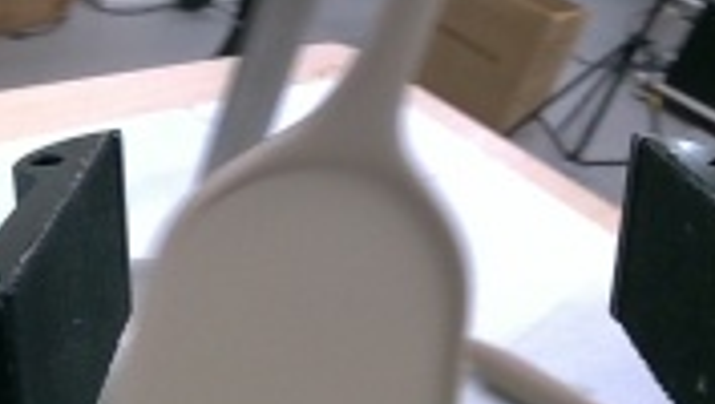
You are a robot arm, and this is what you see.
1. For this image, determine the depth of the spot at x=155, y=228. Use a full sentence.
The spot at x=155, y=228 appears at a camera distance of 44.5 cm.
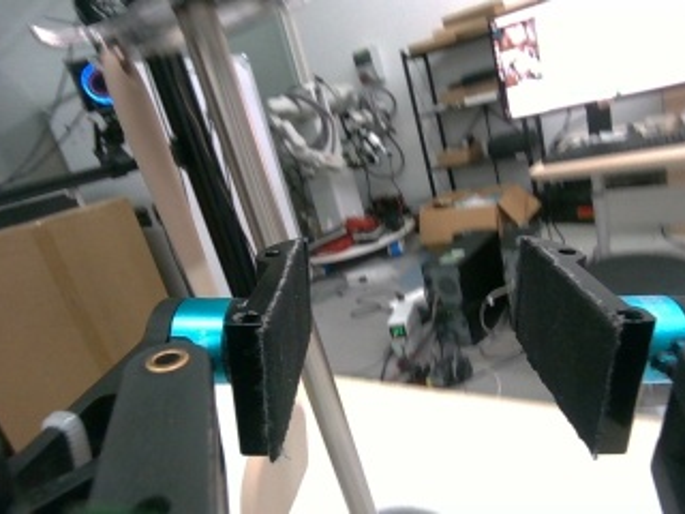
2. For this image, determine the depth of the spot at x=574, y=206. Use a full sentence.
The spot at x=574, y=206 appears at a camera distance of 267.9 cm.
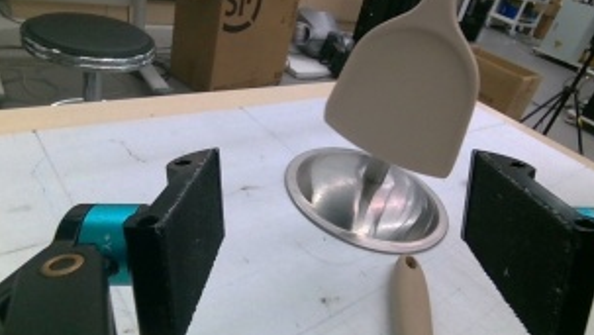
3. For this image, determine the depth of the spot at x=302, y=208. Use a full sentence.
The spot at x=302, y=208 appears at a camera distance of 34.0 cm.
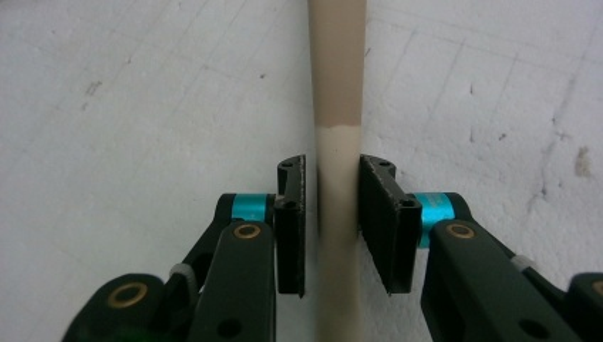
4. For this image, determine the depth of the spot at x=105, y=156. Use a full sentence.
The spot at x=105, y=156 appears at a camera distance of 13.4 cm.
